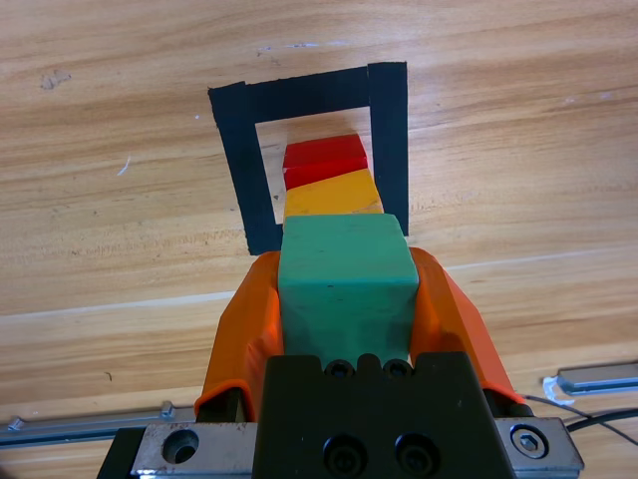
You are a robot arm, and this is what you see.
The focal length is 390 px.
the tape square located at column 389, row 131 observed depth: 21.4 centimetres
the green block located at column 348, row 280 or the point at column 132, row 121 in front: the green block located at column 348, row 280
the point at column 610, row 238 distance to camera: 25.1 centimetres
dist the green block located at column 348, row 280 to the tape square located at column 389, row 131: 12.7 centimetres
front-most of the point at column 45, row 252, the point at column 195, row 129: the point at column 195, row 129
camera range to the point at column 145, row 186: 22.9 centimetres
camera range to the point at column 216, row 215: 23.9 centimetres
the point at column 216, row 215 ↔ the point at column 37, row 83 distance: 11.2 centimetres
